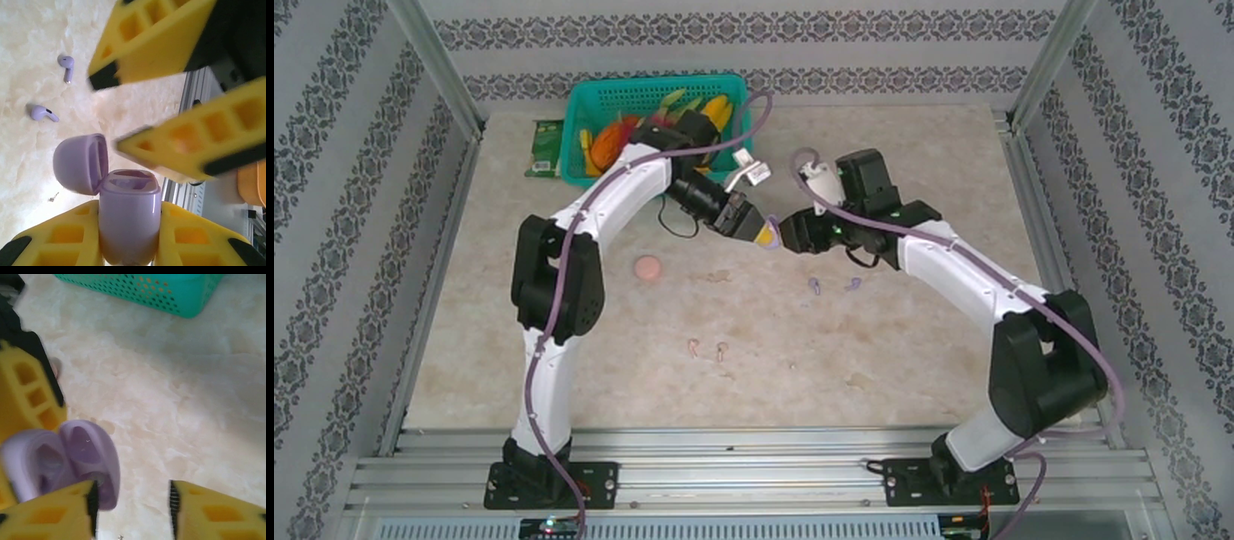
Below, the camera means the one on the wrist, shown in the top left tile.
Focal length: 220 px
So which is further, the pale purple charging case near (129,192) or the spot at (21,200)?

The spot at (21,200)

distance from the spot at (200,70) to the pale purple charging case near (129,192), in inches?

About 24.0 in

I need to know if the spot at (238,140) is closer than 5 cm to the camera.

No

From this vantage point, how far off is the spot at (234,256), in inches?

About 2.4 in

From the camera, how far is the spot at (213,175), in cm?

About 7.6 cm

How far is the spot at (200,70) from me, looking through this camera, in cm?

About 61.4 cm

